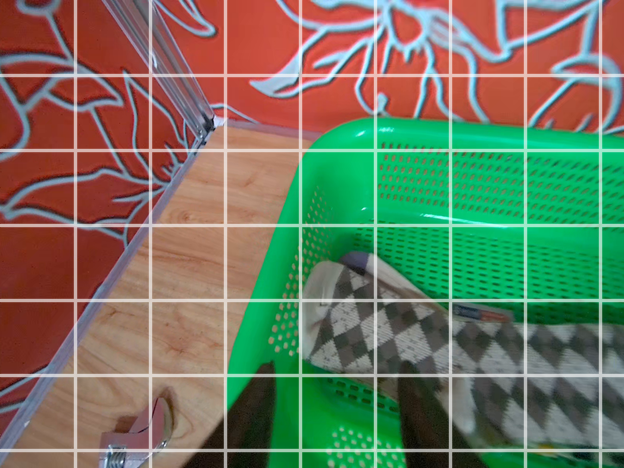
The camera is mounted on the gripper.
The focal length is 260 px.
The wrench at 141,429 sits 22 cm from the camera.
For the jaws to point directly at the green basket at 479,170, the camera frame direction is up.
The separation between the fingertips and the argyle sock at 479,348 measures 16 cm.
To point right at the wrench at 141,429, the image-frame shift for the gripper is down.
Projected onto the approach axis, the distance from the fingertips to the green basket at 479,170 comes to 18 cm.
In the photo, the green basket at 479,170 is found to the right of the gripper.
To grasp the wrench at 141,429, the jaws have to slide left.
